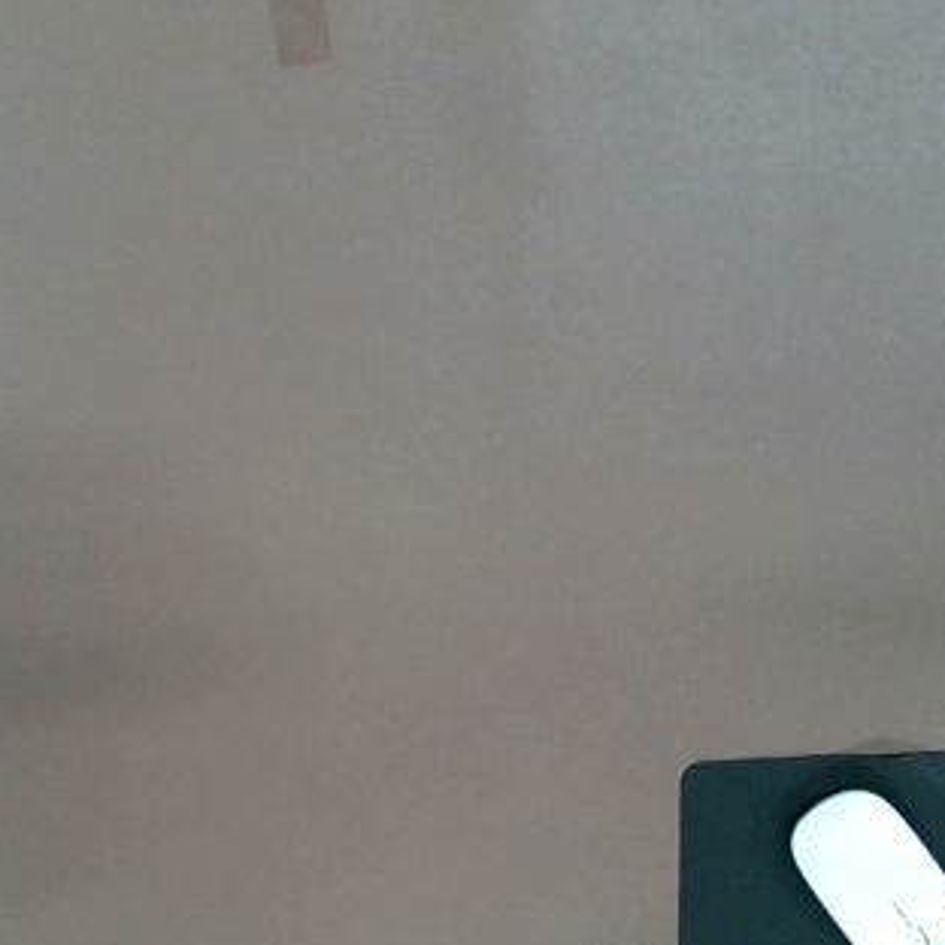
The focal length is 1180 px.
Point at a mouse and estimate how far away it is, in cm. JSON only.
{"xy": [879, 885], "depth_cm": 58.5}
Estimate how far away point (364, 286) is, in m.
0.534
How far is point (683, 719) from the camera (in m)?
0.585
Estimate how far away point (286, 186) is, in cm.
52.4
